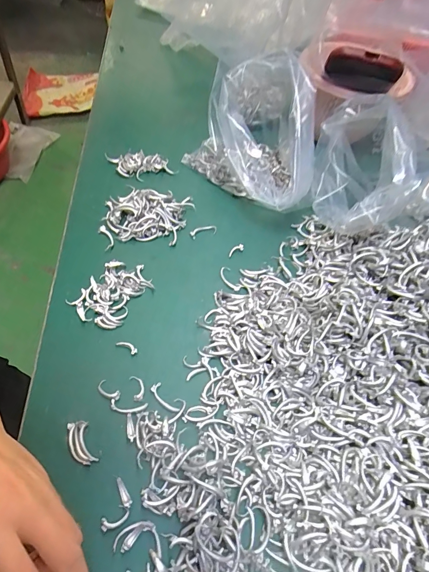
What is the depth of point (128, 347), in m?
0.319
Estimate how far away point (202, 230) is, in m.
0.406
